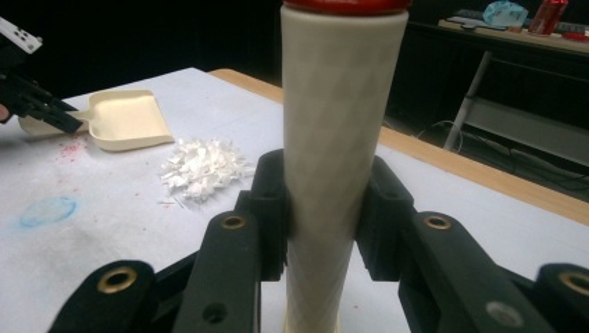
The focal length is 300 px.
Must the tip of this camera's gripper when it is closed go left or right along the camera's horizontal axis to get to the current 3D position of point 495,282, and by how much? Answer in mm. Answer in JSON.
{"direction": "right", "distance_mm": 27}

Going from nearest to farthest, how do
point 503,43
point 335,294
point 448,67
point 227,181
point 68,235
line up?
point 335,294
point 68,235
point 227,181
point 503,43
point 448,67

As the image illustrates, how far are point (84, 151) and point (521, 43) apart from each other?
1130 mm

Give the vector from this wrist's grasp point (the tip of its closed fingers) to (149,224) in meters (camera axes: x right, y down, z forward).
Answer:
(-0.159, 0.054, 0.201)

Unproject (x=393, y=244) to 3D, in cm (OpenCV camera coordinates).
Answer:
(2.6, 2.1, 7.9)

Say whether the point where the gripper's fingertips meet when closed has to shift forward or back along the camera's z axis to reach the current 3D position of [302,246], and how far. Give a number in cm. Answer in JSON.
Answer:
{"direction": "back", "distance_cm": 2.0}

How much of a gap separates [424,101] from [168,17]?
1.407m

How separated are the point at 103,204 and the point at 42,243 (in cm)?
6.3

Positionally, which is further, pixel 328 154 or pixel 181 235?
pixel 181 235

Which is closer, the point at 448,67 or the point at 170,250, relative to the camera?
the point at 170,250

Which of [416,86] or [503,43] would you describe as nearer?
[503,43]

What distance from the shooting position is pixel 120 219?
314 millimetres

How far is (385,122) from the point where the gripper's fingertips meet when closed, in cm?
199.6

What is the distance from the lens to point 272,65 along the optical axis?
1575 millimetres

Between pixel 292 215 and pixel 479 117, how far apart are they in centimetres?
172.2

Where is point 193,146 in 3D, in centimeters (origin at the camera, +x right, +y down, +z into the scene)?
(-13.1, -2.6, 39.6)

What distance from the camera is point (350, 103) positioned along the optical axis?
67 mm

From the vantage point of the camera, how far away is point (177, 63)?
141.2cm

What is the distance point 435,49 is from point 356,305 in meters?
1.688

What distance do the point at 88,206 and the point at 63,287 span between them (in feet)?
0.340

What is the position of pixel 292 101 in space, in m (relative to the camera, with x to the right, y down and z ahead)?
(0.000, -0.015, 0.072)

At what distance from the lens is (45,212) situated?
31.7 cm

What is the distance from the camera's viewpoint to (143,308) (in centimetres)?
5.3

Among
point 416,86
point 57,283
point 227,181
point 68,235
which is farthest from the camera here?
point 416,86

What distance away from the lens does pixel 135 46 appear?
3.991 feet

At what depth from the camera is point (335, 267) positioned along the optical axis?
9.7 cm

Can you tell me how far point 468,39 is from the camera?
968 millimetres
